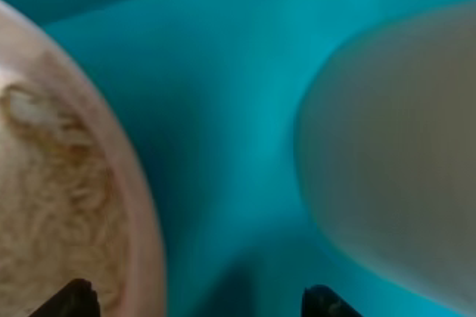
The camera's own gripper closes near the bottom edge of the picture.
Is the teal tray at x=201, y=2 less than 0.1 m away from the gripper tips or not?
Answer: yep
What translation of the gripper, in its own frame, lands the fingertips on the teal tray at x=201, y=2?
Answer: right 0.001 m, up 0.047 m and forward 0.065 m
